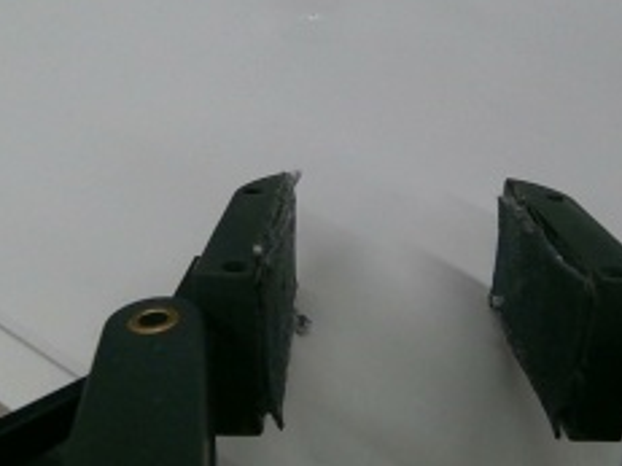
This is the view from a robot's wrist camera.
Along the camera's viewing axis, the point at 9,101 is 14.3 cm out.
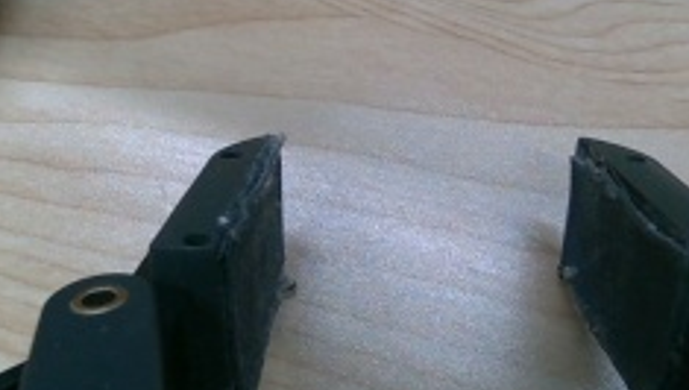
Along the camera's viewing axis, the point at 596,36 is 13.0 cm out.
